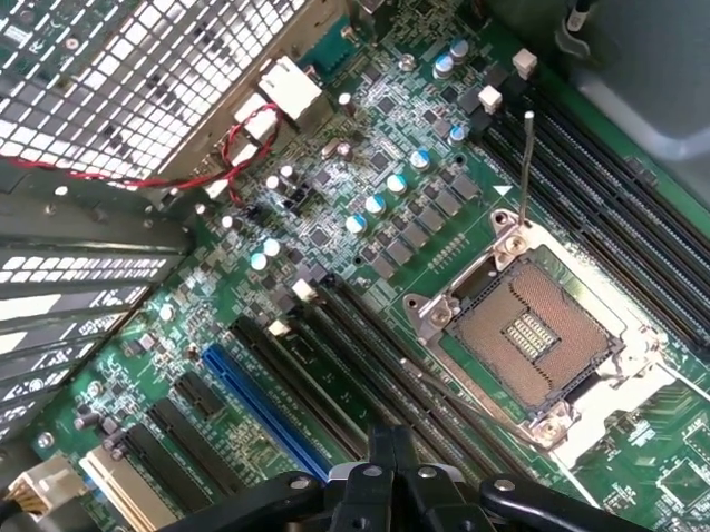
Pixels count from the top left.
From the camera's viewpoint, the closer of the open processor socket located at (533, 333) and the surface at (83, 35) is the surface at (83, 35).
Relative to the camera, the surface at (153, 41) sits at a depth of 5.3 in.
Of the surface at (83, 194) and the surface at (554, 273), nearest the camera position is the surface at (83, 194).
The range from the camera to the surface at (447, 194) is 7.8 in.
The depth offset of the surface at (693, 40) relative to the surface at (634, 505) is -2.3 in.
